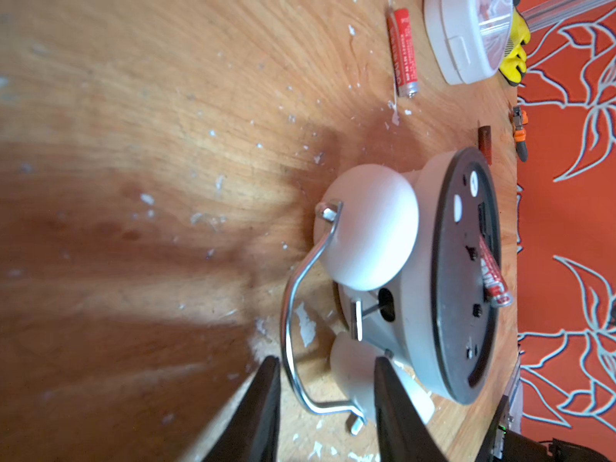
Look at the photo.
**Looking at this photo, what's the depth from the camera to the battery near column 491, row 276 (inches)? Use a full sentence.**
By my estimate, the battery near column 491, row 276 is 5.5 in from the camera.

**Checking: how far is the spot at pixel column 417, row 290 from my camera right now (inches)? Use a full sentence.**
From the viewpoint of this photo, the spot at pixel column 417, row 290 is 3.5 in away.

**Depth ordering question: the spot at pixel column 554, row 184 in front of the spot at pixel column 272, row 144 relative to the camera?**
no

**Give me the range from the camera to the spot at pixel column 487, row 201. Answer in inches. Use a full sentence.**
The spot at pixel column 487, row 201 has a depth from the camera of 5.9 in.

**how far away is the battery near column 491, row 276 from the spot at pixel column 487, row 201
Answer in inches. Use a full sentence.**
Between the spot at pixel column 487, row 201 and the battery near column 491, row 276, the distance is 1.7 in.

